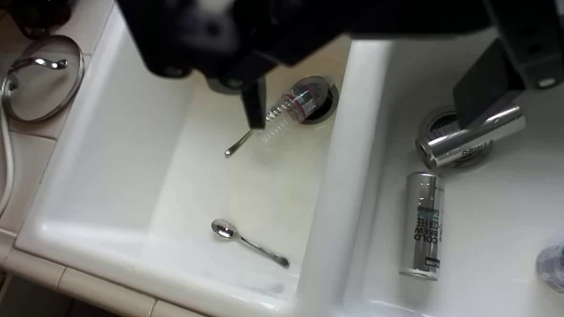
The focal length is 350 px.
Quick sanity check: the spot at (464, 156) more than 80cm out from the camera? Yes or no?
no

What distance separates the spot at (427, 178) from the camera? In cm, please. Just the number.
32.5

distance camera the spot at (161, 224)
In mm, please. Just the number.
426

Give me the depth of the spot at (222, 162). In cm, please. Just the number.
42.3

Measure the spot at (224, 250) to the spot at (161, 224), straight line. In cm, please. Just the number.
8.8

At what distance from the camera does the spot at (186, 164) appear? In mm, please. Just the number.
434

